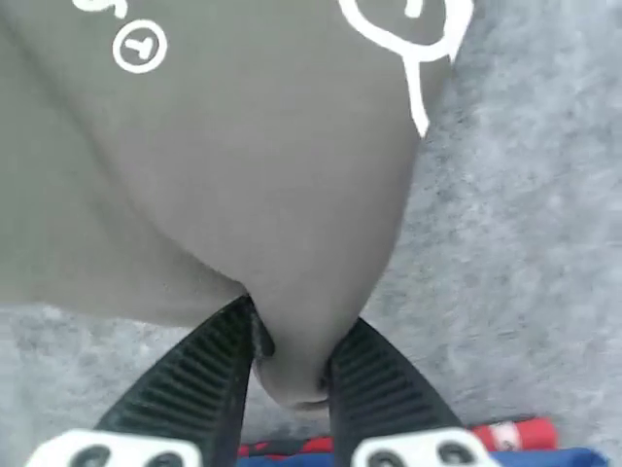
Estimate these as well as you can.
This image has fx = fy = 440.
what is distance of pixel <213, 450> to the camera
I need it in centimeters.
7.8 cm

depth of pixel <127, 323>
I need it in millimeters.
175 mm

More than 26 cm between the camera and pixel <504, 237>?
No

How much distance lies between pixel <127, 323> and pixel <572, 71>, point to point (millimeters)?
188 mm

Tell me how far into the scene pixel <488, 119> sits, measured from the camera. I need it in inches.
6.1 in

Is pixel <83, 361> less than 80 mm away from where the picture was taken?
No

